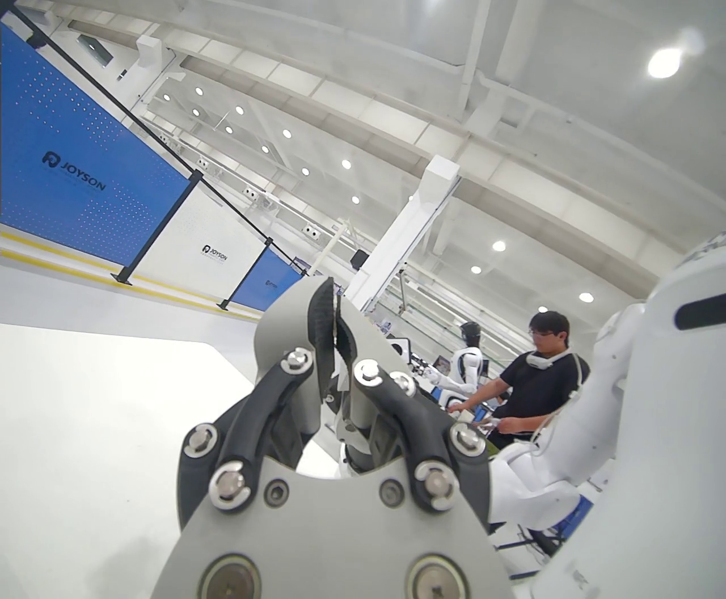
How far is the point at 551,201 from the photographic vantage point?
4723 mm

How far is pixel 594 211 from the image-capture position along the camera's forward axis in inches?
181.24

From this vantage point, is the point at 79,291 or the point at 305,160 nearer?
the point at 79,291

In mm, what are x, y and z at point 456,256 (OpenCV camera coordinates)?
(2985, -1221, 7079)

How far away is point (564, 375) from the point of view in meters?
1.43

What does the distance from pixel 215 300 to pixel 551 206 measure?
5.83 metres

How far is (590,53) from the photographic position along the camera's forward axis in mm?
3122

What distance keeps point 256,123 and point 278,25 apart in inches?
85.67

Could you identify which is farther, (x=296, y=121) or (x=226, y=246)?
(x=296, y=121)

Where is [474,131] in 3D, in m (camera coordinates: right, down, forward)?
(2.429, -3.157, 4.867)

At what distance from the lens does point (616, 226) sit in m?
4.52

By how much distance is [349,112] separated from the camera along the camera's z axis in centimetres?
574.4

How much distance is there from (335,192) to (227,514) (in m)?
8.12

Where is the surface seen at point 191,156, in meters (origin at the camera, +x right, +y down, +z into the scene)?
(-4.150, -4.000, 7.213)

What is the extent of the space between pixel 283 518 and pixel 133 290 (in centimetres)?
291.8

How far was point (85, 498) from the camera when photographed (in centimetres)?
25.0

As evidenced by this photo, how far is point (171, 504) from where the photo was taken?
31.8cm

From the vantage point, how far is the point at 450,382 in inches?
89.42

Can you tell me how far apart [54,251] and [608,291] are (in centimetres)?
806.4

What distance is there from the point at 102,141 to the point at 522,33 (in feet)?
16.58

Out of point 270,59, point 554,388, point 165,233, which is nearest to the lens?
point 554,388

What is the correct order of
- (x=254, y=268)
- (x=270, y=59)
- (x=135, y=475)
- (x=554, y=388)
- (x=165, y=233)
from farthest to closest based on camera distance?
(x=270, y=59)
(x=254, y=268)
(x=165, y=233)
(x=554, y=388)
(x=135, y=475)

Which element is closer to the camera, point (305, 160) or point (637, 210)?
point (637, 210)
